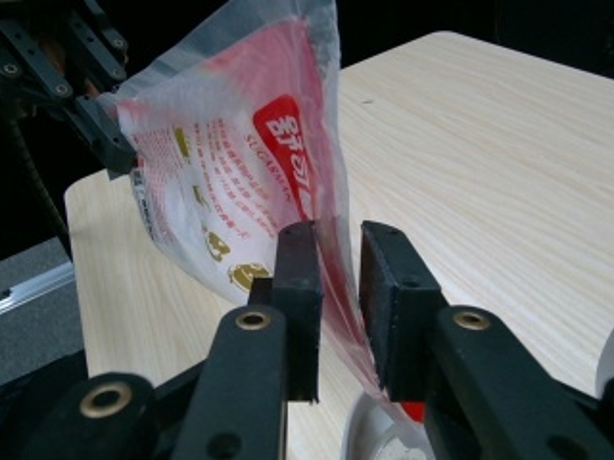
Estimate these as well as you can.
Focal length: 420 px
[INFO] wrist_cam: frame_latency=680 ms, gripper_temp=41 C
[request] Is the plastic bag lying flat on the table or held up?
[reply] Held up by grippers
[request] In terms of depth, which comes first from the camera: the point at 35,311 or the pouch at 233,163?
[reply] The pouch at 233,163
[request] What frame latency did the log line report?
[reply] 680 ms
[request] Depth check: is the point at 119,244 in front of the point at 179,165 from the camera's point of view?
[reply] No
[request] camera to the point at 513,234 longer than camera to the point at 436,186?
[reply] No
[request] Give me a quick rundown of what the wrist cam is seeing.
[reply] Black gripper jaws in the foreground are holding a clear and pink plastic bag with red and white printing, above a light wood-grain table. Another dark gripper is at the bag's upper left. Part of a round white item with something red by it shows at the bottom, and the background is mostly black.
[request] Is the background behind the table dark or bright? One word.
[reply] Dark
